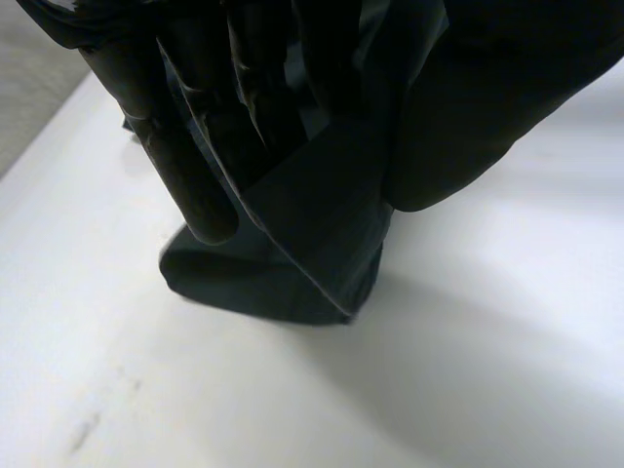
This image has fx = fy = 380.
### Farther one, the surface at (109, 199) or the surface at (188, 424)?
the surface at (109, 199)

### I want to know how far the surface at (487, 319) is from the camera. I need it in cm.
21.0 cm

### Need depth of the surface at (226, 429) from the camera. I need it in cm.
22.8 cm

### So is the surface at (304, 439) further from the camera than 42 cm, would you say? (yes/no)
no

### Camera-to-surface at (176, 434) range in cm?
23.6 cm

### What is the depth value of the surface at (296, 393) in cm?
22.6 cm

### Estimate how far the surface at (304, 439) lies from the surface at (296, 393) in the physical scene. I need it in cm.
2.5 cm

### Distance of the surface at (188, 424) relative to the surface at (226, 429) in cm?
2.7 cm

